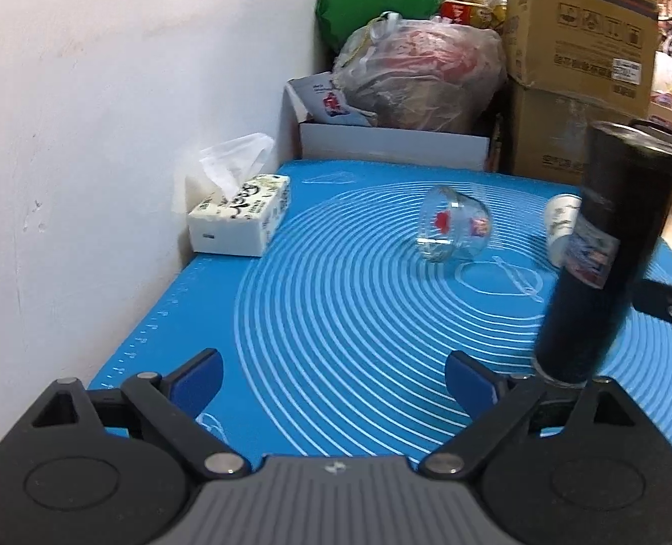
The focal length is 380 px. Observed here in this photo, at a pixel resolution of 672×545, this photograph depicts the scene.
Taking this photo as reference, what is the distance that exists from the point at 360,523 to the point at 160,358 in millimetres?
294

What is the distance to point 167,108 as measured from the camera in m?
0.35

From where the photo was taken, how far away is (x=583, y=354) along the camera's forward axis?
22.2cm

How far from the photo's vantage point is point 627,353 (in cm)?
27.2

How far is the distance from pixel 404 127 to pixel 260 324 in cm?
51.3

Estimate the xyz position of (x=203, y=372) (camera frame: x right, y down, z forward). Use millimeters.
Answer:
(-47, 35, 124)

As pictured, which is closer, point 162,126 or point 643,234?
point 643,234

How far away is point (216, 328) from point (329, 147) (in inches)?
19.77

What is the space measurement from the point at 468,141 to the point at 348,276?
1.353ft

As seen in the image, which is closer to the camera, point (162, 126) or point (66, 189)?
point (66, 189)

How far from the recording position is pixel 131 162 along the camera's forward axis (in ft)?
1.05

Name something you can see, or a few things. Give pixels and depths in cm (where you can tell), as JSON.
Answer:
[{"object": "cup", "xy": [561, 224], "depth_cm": 37.9}, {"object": "clear glass bowl", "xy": [453, 231]}, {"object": "tissue box", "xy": [240, 224], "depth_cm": 39.8}]

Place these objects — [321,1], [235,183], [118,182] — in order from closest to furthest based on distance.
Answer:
[118,182] < [235,183] < [321,1]

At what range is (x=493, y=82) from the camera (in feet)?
2.21

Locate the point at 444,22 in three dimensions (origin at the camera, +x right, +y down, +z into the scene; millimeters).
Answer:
(235, -545, 662)

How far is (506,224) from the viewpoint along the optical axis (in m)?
0.48

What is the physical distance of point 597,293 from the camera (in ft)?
0.65

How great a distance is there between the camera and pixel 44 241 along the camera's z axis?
0.23 m
